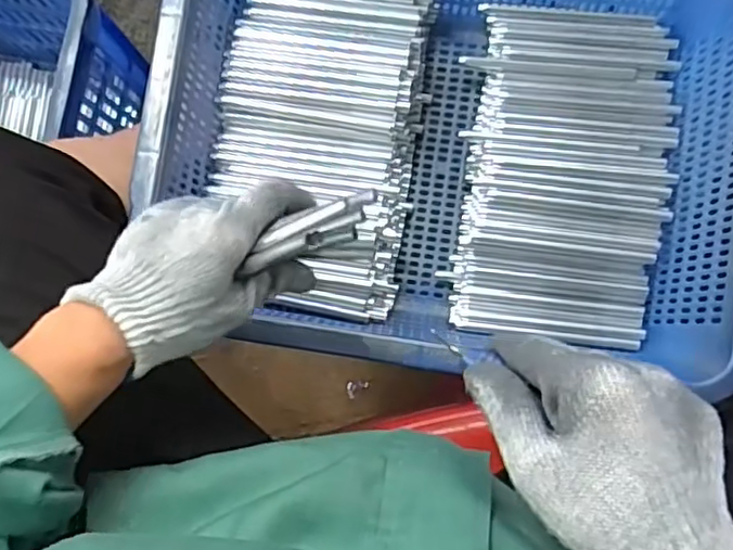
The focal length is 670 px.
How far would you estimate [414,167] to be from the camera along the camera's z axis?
23.80 inches

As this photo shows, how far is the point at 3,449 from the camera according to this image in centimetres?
28.6

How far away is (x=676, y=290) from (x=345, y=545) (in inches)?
13.33

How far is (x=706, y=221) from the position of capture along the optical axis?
50.6 centimetres

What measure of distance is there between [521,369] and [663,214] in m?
0.300

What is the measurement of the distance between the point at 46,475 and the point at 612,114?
0.497 m

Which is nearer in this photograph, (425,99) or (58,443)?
(58,443)

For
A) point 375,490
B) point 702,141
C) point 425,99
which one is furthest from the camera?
point 425,99

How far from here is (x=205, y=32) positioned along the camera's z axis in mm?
540

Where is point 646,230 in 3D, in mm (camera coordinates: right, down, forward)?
(226, -35, 550)

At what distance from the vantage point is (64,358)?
33.4cm

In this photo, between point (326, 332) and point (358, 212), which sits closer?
point (358, 212)

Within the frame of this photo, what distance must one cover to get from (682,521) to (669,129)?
394 millimetres

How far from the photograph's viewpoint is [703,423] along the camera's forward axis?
0.288m

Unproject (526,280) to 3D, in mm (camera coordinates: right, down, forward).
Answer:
(133, 5, 565)

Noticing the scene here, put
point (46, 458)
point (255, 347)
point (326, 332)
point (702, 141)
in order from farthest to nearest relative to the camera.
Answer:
point (255, 347)
point (702, 141)
point (326, 332)
point (46, 458)

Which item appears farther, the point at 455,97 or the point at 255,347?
the point at 255,347

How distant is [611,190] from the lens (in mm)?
558

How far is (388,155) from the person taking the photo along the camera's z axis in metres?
0.557

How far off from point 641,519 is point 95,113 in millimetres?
651

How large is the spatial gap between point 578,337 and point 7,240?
0.432 m

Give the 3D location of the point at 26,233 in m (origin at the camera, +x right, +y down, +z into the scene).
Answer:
(-0.226, -0.027, 0.439)

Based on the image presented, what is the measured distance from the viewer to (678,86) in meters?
0.565
